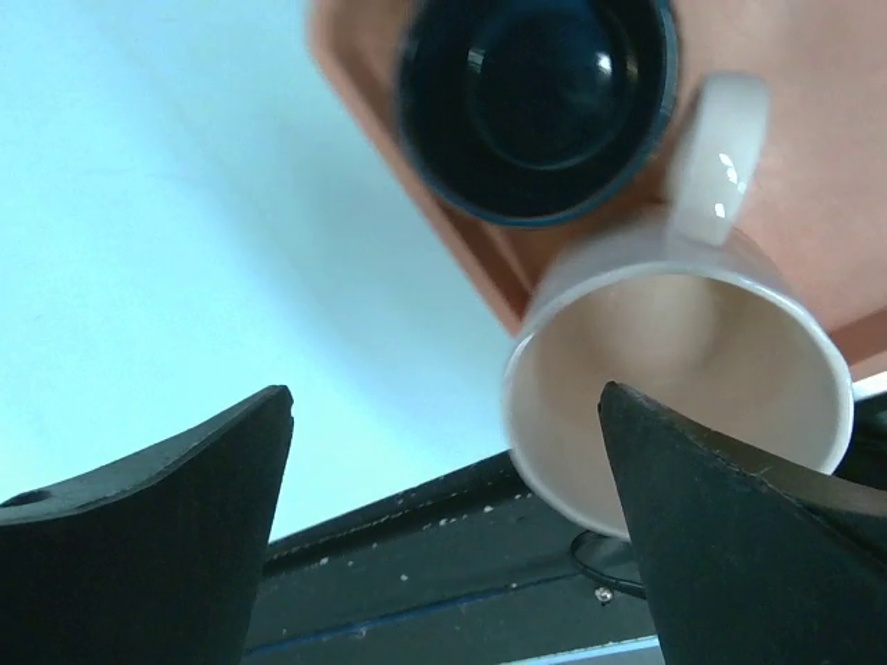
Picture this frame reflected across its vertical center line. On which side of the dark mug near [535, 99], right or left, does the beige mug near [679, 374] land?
Left.
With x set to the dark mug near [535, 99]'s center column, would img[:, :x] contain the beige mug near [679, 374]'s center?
No.
